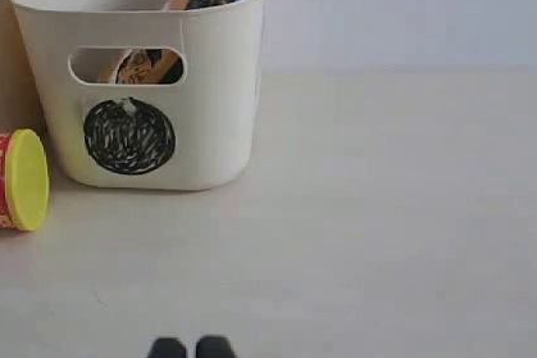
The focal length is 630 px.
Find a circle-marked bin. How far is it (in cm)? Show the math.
Position in the image: (181, 135)
Opposite edges: (30, 60), (259, 60)
Size in pixels = 259 - 30 = 229 px
True size ~ 16.2 cm
Distance from the camera = focal length * true size / size in pixels = 630 * 16.2 / 229 = 44.6 cm
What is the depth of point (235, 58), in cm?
42.5
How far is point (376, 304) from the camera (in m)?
0.38
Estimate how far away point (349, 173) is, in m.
0.50
